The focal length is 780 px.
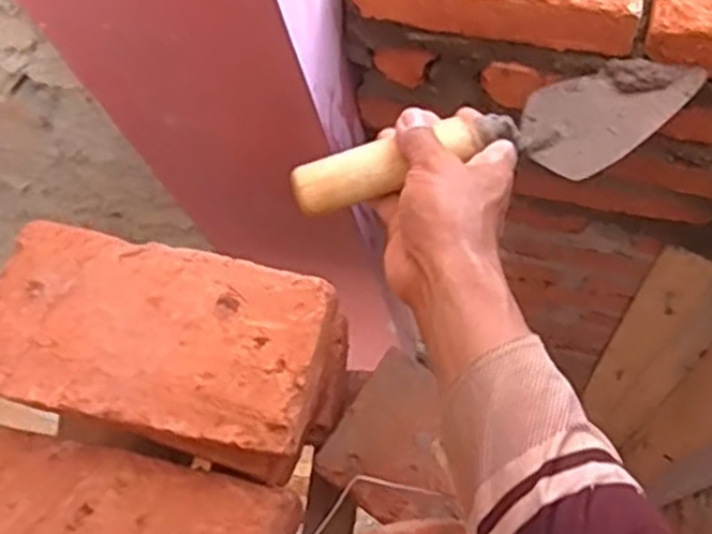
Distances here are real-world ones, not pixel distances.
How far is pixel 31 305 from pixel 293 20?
226mm

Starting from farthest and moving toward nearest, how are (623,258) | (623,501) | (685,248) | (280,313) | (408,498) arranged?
1. (623,258)
2. (685,248)
3. (408,498)
4. (280,313)
5. (623,501)

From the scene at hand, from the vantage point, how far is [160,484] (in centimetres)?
49.0

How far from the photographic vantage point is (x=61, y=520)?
1.633 feet

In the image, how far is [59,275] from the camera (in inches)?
19.39

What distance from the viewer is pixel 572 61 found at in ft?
1.712

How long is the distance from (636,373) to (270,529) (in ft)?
2.701

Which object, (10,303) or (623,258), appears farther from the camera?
(623,258)

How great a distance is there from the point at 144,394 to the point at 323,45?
255 mm

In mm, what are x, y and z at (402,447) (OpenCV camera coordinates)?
(36, 130, 573)

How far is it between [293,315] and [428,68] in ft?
0.770

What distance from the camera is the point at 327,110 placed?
1.875ft

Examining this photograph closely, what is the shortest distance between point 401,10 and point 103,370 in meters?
0.294

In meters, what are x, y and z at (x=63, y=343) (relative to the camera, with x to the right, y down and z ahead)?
(-0.163, 0.042, 0.478)

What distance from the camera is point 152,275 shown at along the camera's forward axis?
19.09 inches

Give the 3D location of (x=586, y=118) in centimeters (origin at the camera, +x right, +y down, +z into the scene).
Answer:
(15.4, -10.0, 50.0)

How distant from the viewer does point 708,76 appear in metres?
0.480

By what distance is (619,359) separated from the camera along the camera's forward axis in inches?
43.99

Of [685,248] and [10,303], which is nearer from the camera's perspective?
[10,303]

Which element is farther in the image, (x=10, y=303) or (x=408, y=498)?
(x=408, y=498)

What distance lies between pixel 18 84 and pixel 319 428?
382mm

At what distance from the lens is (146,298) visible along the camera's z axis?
0.480m

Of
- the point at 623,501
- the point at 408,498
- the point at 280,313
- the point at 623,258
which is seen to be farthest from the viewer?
the point at 623,258
